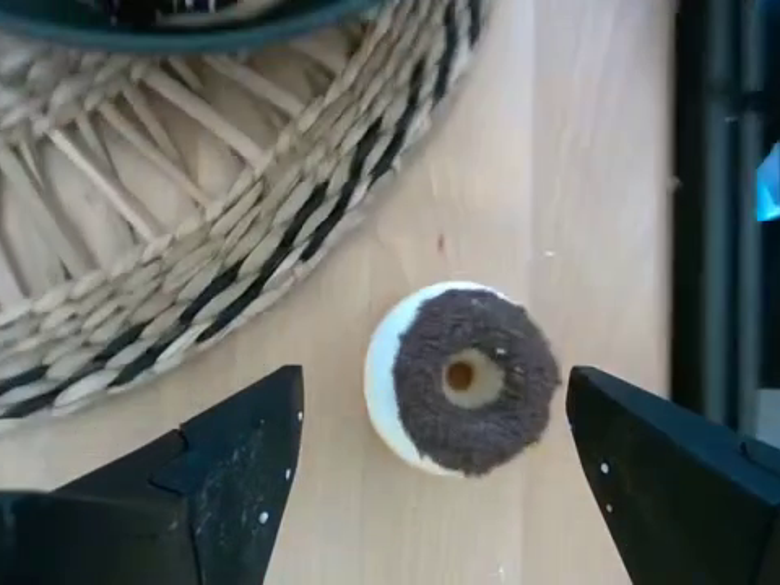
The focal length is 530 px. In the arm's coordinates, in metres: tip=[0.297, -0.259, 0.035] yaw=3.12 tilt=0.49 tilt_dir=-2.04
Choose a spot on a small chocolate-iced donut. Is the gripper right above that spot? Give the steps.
Small chocolate-iced donut: at (465, 379)
Going straight down, the gripper lands at: (407, 386)
Error right in the image ≈ 0.016 m
Error up in the image ≈ 0.001 m
Image right, in the arm's axes = (cos(yaw), sin(yaw)) = (cos(3.12), sin(3.12)) = (-1.000, 0.022)
Image up, in the arm's axes = (-sin(yaw), cos(yaw)) = (-0.022, -1.000)
Move = error right × image right + error up × image up = 0.016 × (-1.000, 0.022) + 0.001 × (-0.022, -1.000) = (-0.016, -0.001) m
Target = tip + move = (0.297, -0.259) + (-0.016, -0.001) = (0.281, -0.260) m
Length of the move = √((-0.016)² + (-0.001)²) = 0.016 m
Lined up (within 0.02 m)? 0.016 < 0.02, so yes
